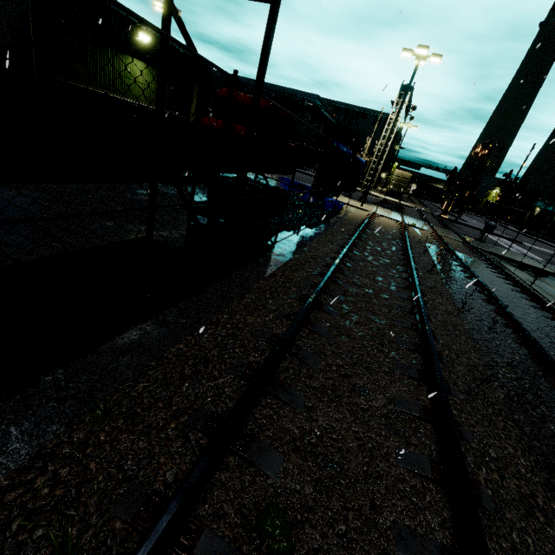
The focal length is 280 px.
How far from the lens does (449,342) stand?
5.29 meters

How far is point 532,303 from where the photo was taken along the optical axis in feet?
30.8

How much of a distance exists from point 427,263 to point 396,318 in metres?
6.46

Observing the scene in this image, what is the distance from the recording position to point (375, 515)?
7.39 feet

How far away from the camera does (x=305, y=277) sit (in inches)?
245

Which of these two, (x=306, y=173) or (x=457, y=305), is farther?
(x=306, y=173)

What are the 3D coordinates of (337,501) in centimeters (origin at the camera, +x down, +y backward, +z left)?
(183, -227, -49)

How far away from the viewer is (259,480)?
2.24 metres

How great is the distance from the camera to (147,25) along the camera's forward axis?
2309 mm

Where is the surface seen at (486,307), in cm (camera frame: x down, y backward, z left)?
(83, -773, -581)

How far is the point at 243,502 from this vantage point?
208cm

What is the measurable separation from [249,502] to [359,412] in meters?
1.58

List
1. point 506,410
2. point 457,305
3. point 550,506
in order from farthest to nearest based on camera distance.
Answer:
point 457,305 → point 506,410 → point 550,506

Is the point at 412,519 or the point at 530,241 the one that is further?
the point at 530,241

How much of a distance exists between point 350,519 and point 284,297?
3.34 m

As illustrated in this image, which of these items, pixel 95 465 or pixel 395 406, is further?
pixel 395 406

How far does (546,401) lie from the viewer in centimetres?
443

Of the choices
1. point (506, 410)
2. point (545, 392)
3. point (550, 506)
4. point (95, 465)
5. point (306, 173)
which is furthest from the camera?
point (306, 173)

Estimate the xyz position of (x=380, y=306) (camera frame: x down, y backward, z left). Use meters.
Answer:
(0.62, -5.89, -2.18)

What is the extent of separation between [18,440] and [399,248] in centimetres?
1190

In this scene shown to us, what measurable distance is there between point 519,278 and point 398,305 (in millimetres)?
11362

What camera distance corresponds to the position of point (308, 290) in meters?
5.61

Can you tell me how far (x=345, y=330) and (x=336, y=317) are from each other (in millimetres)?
357
